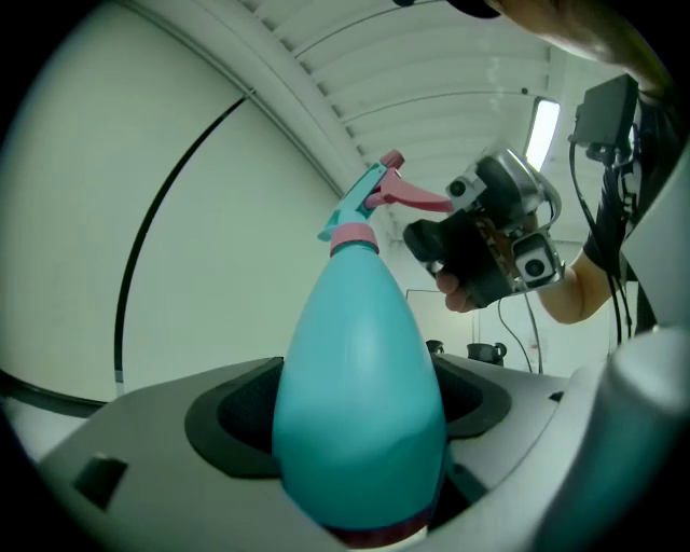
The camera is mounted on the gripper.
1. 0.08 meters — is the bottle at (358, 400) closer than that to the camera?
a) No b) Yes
b) Yes
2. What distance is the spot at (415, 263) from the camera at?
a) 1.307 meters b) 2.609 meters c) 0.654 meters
b) 2.609 meters
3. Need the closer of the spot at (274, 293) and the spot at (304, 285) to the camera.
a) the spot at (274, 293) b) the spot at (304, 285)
a) the spot at (274, 293)
